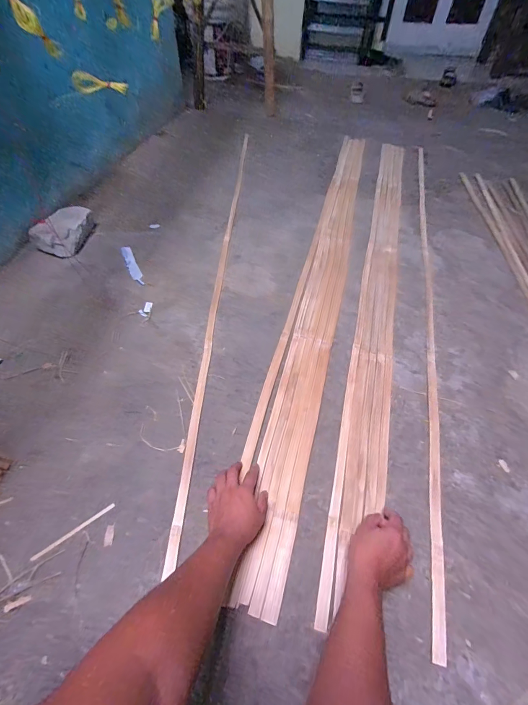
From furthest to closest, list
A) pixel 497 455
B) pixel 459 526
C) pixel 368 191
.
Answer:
pixel 368 191, pixel 497 455, pixel 459 526

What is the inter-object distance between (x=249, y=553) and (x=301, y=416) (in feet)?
0.951

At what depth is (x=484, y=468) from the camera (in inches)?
27.34

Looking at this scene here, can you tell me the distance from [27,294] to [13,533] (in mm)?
707

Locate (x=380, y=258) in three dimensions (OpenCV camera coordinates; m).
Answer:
(0.390, -0.315, 1.104)

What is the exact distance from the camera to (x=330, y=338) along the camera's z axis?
2.939 ft

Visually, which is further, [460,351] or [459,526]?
[460,351]

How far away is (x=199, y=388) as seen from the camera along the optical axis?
0.799 meters

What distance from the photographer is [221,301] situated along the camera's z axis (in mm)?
991

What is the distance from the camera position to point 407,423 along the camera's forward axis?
747 mm

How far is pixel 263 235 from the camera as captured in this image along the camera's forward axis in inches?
48.44

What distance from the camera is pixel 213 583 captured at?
1.329ft

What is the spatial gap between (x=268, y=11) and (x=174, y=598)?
2.294m

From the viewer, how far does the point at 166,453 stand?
70.7cm

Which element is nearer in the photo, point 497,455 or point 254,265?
point 497,455

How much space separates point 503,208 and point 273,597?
153.8cm

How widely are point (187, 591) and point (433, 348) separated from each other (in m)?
0.785

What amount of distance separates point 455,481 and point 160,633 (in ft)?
2.003

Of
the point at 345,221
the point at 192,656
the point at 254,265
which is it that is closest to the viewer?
the point at 192,656

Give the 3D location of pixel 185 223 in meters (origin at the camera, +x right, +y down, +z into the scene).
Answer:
(-0.299, -0.489, 1.249)

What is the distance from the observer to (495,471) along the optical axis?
69.0 centimetres

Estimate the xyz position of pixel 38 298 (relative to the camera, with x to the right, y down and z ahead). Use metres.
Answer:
(-0.695, -0.166, 1.017)

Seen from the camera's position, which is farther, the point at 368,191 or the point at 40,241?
the point at 368,191
